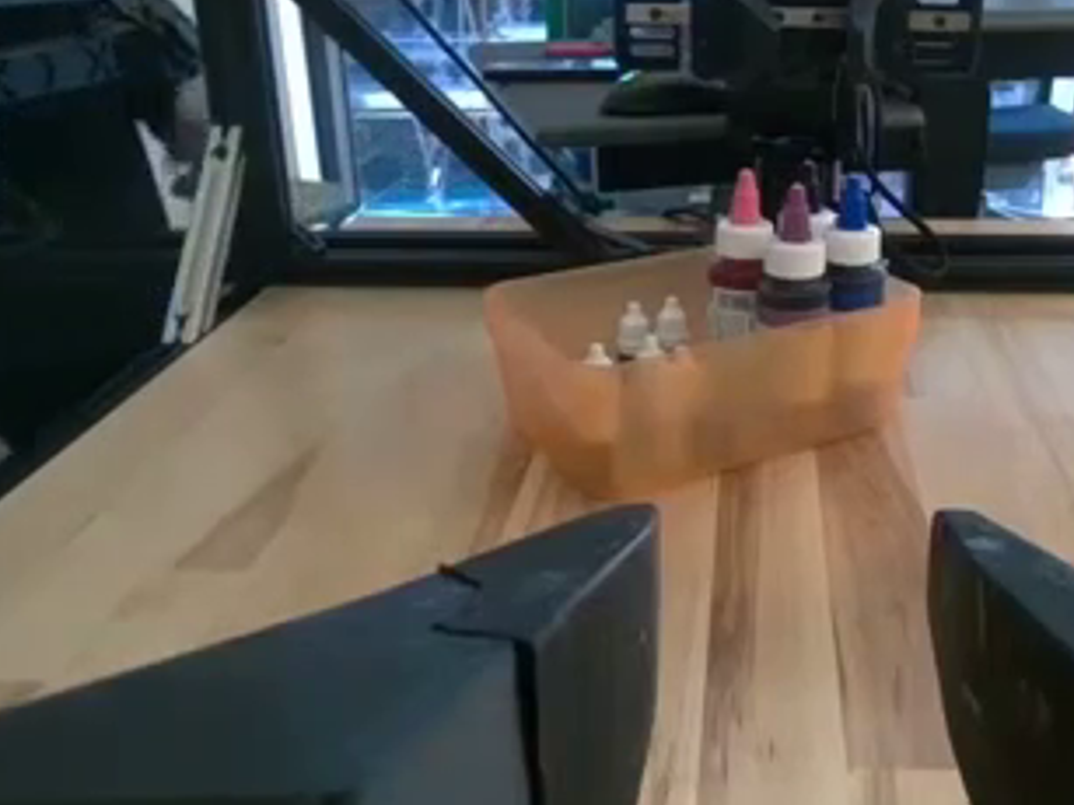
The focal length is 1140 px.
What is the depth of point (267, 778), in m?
0.045
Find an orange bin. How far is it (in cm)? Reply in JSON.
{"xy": [645, 425], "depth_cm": 48.1}
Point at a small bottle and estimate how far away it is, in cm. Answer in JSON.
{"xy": [792, 299], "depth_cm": 52.2}
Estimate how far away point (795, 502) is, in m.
0.488
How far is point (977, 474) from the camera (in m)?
0.511
